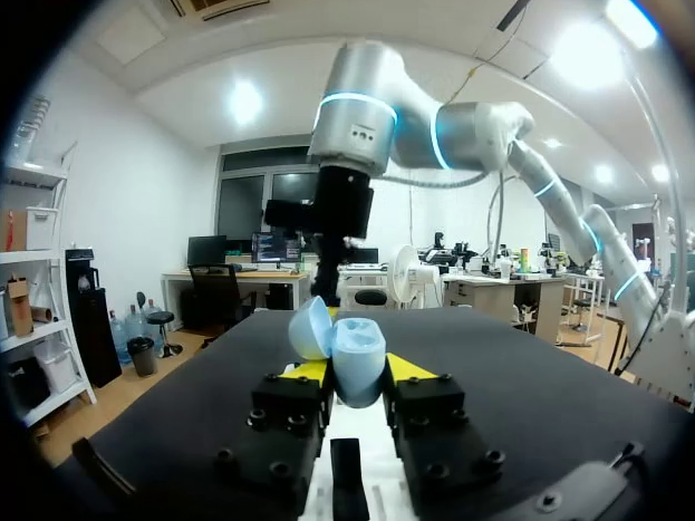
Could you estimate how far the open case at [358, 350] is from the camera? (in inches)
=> 3.7
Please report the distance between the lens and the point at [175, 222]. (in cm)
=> 216.5
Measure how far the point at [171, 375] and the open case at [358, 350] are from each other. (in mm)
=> 334
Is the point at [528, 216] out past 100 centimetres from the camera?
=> yes
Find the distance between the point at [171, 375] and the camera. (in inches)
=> 9.6
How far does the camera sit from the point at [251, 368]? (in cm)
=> 31.2
